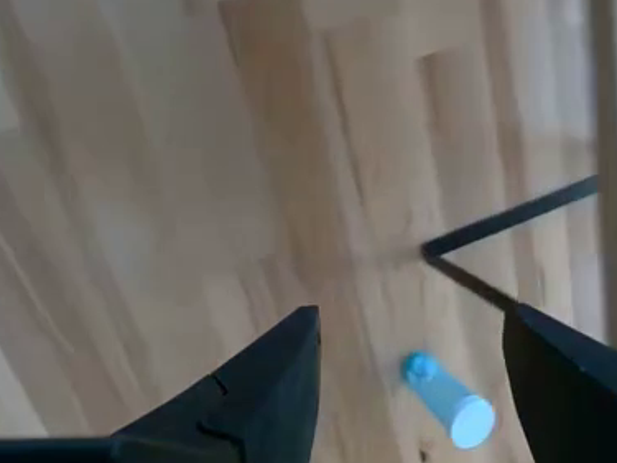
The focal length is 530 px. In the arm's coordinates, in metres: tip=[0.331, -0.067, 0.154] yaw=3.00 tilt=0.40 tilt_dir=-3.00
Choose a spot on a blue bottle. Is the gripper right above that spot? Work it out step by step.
Blue bottle: at (445, 397)
Spot straight below the gripper: (264, 192)
Gap right in the image ≈ 0.082 m
Gap up in the image ≈ -0.108 m
Image right, in the arm's axes = (cos(yaw), sin(yaw)) = (cos(3.00), sin(3.00)) = (-0.990, 0.141)
Image up, in the arm's axes = (-sin(yaw), cos(yaw)) = (-0.141, -0.990)
Move = gap right × image right + gap up × image up = 0.082 × (-0.990, 0.141) + (-0.108) × (-0.141, -0.990) = (-0.066, 0.118) m
Goal = tip + move = (0.331, -0.067) + (-0.066, 0.118) = (0.265, 0.051) m
Length of the move = √((-0.066)² + 0.118²) = 0.135 m
Lined up (within 0.02 m)? 0.135 ≥ 0.02, so no
